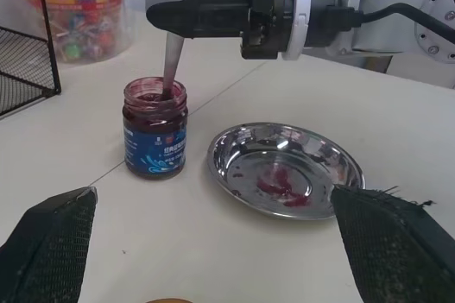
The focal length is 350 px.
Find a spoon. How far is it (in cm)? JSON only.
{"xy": [168, 60], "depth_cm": 29.3}
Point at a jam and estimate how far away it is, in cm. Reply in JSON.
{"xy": [154, 126], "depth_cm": 28.7}
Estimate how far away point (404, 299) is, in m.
0.069
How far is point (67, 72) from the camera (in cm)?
51.7
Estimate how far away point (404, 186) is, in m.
0.334
